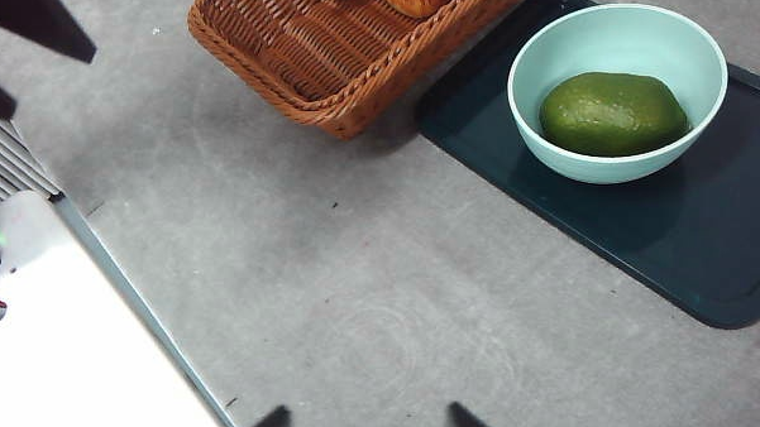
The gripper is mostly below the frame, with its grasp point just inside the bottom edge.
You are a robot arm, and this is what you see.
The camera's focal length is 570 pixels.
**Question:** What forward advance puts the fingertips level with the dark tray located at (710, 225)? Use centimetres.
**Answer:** 22.7 centimetres

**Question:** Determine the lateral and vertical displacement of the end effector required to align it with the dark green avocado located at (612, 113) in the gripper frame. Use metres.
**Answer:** Right 0.144 metres, up 0.046 metres

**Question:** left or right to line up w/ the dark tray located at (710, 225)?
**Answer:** Right

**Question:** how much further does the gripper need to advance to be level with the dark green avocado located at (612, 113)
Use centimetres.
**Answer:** 24.5 centimetres

